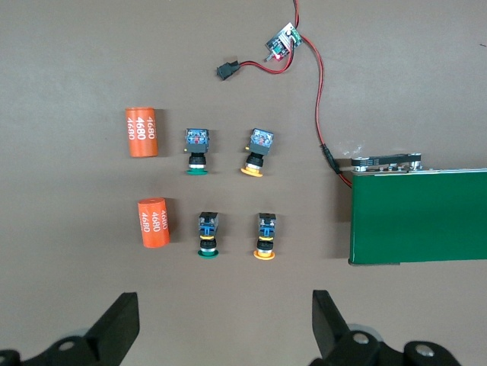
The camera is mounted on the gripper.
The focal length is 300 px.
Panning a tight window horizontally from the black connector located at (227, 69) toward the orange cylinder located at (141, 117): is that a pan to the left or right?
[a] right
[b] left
b
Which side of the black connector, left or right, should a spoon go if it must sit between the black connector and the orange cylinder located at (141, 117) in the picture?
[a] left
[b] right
a
